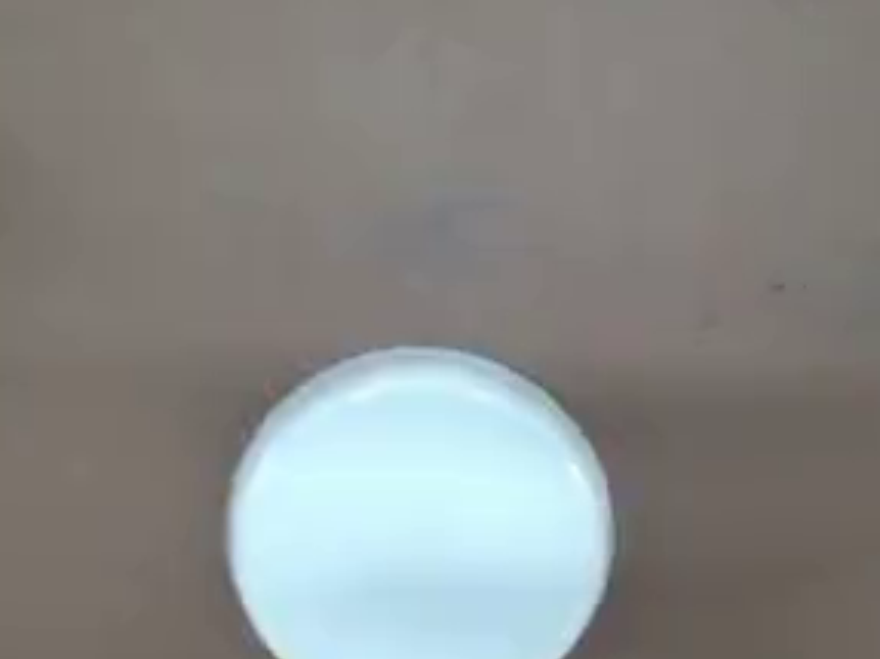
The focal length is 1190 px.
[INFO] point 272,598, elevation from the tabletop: 1.2 inches
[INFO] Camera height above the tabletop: 21.7 inches
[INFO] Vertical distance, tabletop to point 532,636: 1.1 inches
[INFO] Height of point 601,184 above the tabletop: 0.0 inches
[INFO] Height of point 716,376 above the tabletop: 0.0 inches
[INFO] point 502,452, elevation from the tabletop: 1.2 inches
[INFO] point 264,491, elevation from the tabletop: 1.2 inches
